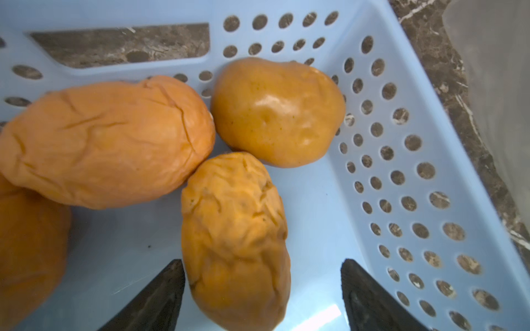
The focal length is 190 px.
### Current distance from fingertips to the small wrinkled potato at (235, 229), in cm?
About 3.0 cm.

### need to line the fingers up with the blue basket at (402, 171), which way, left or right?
Right.

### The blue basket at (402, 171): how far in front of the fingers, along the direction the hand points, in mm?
About 27 mm.

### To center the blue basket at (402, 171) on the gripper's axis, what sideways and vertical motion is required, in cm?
7.6 cm right, 3.9 cm up.

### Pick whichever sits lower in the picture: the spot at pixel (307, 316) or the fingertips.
The spot at pixel (307, 316).

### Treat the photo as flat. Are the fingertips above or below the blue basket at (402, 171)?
Below.

